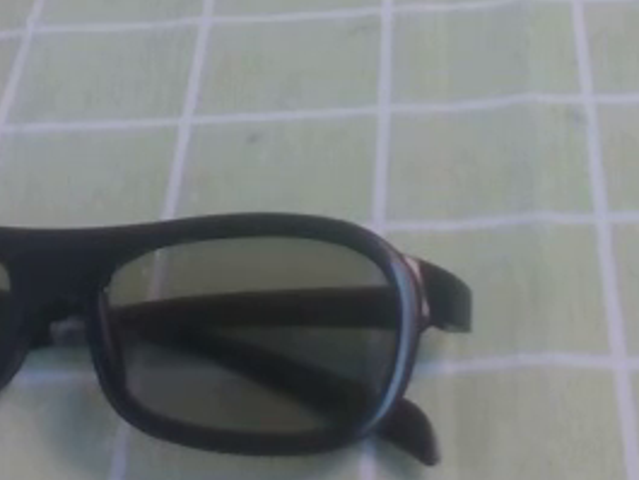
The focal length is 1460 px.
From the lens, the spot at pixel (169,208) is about 35.0 cm away.
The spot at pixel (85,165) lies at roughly 36.5 cm from the camera.
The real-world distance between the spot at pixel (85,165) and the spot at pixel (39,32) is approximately 6.3 cm.
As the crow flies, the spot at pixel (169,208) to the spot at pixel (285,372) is 6.3 cm.
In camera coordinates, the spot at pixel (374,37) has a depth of 38.6 cm.
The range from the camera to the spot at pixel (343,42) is 38.6 cm.
